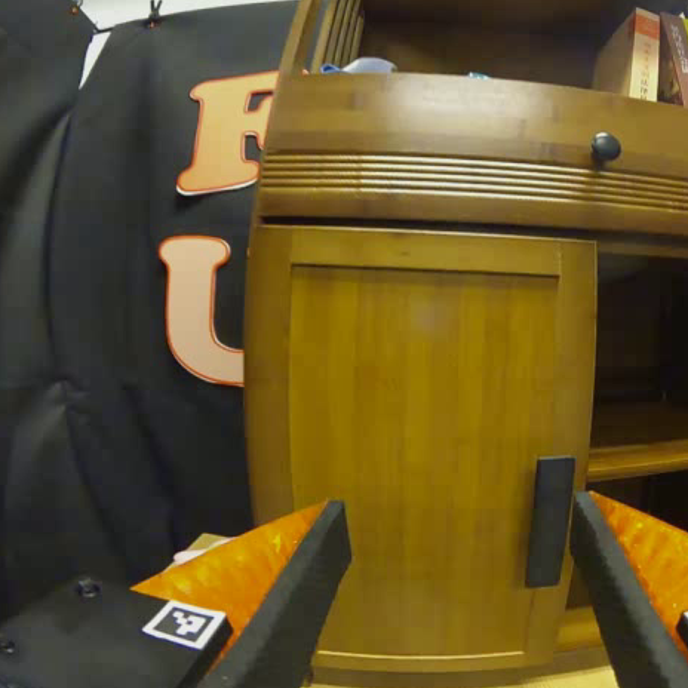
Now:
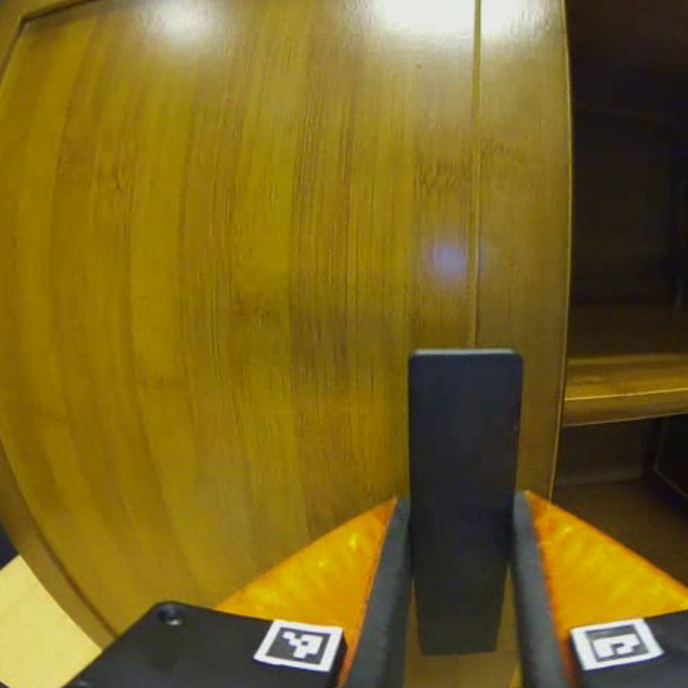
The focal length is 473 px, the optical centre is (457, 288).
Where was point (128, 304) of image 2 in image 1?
[403, 437]
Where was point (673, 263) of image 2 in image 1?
[661, 369]
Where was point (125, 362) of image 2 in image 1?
[398, 462]
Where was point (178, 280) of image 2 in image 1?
[431, 428]
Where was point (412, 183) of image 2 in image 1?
[529, 389]
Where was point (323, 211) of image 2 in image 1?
[495, 401]
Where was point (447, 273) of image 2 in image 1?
[541, 423]
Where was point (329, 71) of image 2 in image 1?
[496, 342]
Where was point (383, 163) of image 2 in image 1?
[518, 382]
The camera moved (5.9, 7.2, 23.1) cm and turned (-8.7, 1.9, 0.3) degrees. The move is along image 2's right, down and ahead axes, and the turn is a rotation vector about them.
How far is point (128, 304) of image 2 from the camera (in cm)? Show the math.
In image 1: (403, 437)
Lens distortion: too large to triangulate
Depth ~ 13.4 cm
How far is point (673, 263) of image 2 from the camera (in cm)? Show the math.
In image 1: (661, 369)
Lens distortion: too large to triangulate
Depth ~ 50.8 cm
